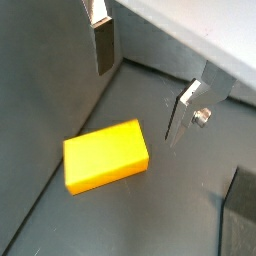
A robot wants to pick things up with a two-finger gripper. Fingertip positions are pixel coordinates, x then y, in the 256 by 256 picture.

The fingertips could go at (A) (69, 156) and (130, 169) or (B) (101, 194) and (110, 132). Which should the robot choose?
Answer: B

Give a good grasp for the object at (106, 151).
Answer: [[86, 133], [114, 199]]

